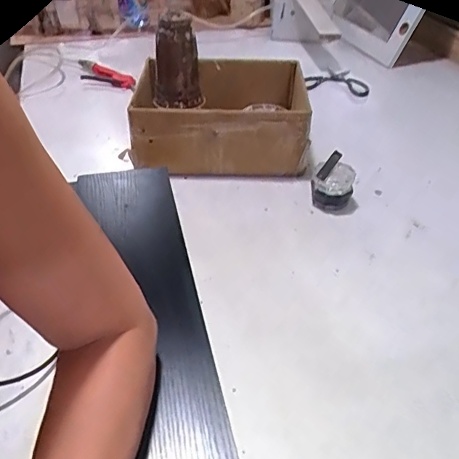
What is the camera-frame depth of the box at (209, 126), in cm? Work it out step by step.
Opposite edges: (127, 117), (311, 118)
Real span across the line of sight ~ 37.3 cm
Span in pixels = sqrt((311 - 127)**2 + (118 - 117)**2) = 184 px
Focal length ~ 480 px
Distance = focal length * real span / span in pixels = 480 * 37.3 / 184 = 97.3 cm
